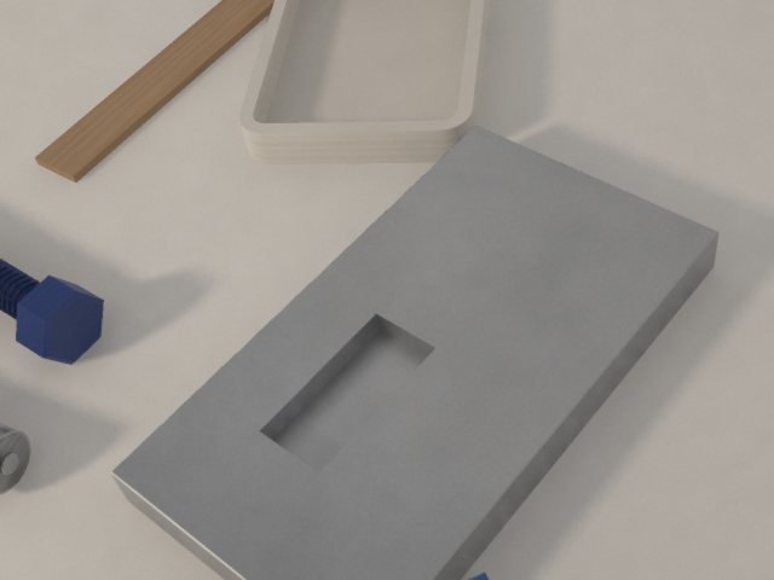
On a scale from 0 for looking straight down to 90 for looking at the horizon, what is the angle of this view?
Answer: about 41 deg
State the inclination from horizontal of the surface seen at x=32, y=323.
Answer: about 60 deg
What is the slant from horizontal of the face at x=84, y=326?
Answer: about 90 deg
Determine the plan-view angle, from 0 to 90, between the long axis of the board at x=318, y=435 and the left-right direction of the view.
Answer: about 50 deg
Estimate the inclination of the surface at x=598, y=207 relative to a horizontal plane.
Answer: about 0 deg
